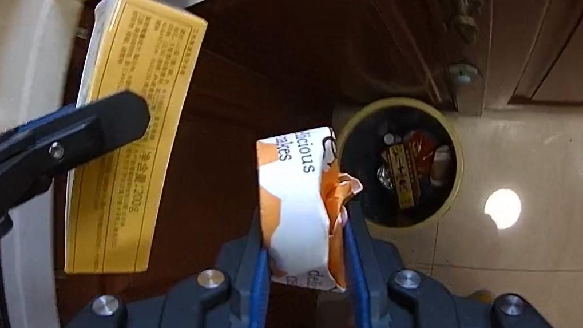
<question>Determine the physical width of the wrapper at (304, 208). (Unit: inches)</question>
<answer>1 inch</answer>
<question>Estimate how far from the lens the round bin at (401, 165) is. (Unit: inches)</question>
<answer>30 inches</answer>
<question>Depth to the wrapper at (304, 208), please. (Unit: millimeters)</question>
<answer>101 millimeters</answer>
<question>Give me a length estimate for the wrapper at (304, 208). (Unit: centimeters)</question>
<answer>5 centimeters</answer>
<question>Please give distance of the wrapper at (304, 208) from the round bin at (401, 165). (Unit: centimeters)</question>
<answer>71 centimeters</answer>
